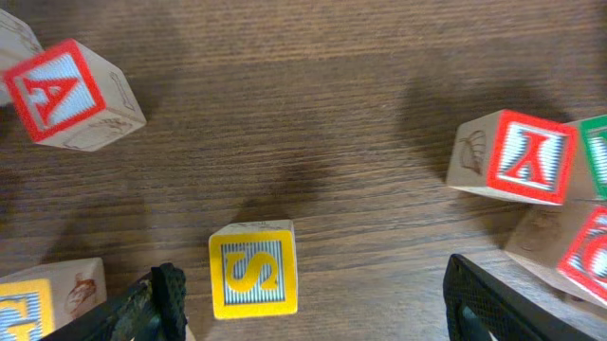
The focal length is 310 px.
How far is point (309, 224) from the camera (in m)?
0.14
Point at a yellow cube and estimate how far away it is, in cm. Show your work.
Pixel: (251, 246)
Endpoints: (211, 272), (295, 266)
Span in pixels = sqrt((295 - 211)^2 + (272 - 266)^2) = 84 px
Physical span ≈ 3.1 cm
Depth = focal length * physical span / span in pixels = 310 * 3.1 / 84 = 11.4 cm
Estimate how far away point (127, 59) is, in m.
0.15
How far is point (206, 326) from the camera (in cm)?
14.3
